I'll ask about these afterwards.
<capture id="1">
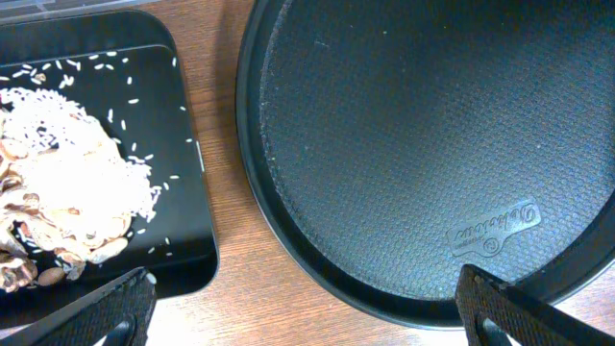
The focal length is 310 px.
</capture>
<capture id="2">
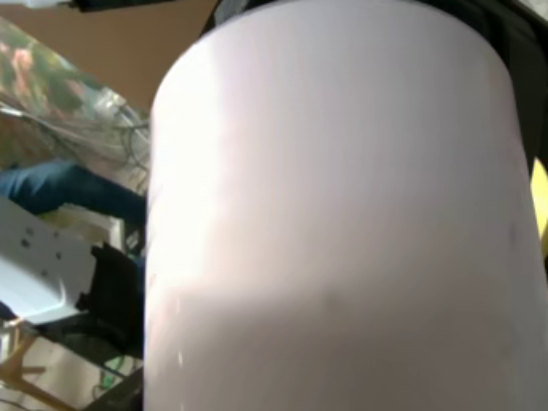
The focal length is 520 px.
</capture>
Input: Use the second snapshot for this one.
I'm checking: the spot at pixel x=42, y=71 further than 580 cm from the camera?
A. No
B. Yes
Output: A. No
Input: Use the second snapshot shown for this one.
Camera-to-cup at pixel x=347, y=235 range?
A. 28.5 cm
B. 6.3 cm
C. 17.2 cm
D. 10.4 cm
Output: B. 6.3 cm
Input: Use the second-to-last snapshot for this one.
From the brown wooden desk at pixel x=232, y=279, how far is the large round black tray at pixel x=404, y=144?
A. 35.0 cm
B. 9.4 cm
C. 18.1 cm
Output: C. 18.1 cm
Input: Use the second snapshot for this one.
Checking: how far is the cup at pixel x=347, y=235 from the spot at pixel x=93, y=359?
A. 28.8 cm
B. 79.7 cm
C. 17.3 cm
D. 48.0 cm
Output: D. 48.0 cm
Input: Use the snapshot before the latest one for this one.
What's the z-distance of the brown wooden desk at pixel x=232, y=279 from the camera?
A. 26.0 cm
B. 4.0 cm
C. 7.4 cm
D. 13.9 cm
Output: A. 26.0 cm
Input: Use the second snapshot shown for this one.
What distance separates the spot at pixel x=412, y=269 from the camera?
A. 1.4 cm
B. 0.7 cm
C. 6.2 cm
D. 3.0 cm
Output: C. 6.2 cm
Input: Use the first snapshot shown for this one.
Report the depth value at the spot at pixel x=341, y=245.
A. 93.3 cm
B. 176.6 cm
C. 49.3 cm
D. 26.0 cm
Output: D. 26.0 cm
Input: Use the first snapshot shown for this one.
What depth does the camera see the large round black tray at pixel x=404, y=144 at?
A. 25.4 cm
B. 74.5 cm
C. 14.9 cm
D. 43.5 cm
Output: A. 25.4 cm
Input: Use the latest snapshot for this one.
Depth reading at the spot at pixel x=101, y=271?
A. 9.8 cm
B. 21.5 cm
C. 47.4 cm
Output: C. 47.4 cm
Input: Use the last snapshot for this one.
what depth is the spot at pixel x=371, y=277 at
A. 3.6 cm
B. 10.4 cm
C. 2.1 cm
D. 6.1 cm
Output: D. 6.1 cm
